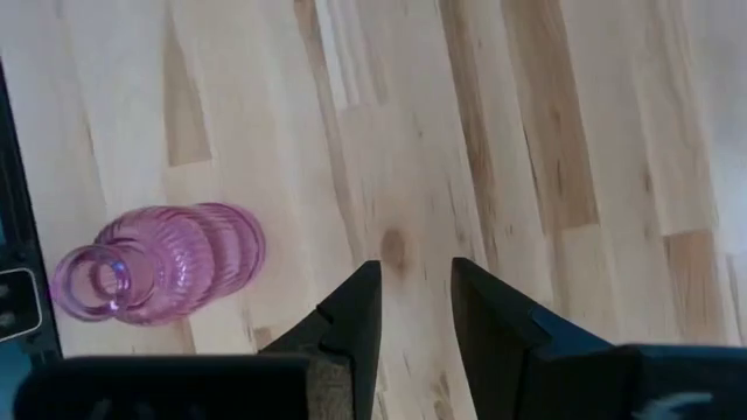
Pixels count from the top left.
1. Grasp planning: width of the pink vase located at (172,257) in meters?
About 0.057m
